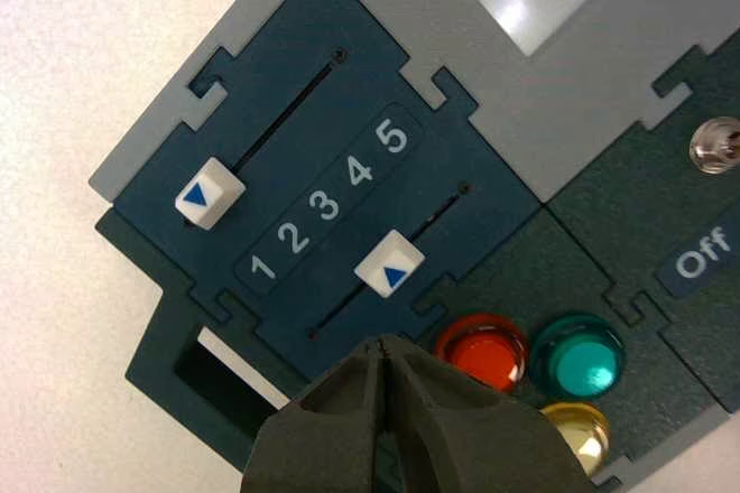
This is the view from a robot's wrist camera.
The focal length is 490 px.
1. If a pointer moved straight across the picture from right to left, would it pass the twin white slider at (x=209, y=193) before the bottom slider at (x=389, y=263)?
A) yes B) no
B) no
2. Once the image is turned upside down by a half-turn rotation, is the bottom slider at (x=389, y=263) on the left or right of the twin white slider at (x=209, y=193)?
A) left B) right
A) left
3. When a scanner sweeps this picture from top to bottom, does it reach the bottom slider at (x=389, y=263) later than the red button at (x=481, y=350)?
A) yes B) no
B) no
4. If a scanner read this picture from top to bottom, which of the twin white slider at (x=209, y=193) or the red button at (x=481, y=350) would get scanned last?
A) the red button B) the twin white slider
A) the red button
